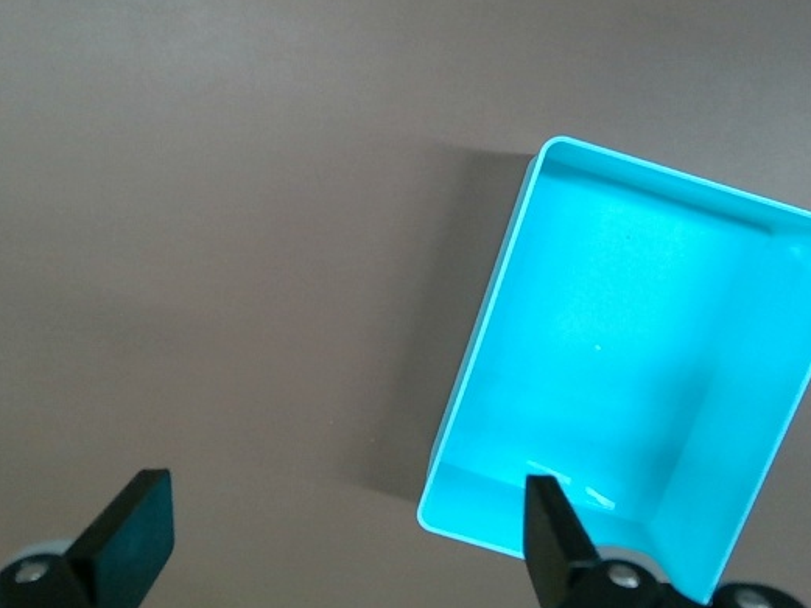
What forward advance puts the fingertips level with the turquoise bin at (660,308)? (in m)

0.366 meters.

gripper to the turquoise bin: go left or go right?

Right.

